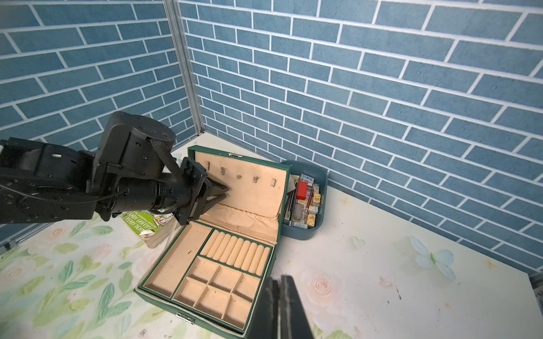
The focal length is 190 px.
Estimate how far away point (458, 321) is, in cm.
40.4
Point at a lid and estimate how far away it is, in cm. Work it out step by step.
Pixel: (249, 212)
Endpoints: (226, 228), (242, 155)
Apparent size = √((242 - 226)² + (228 - 155)²) = 75 px
True size ≈ 17.7 cm
Depth = focal length × true size / apparent size = 190 × 17.7 / 75 = 44.8 cm
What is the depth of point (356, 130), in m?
0.54
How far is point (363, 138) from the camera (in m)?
0.54
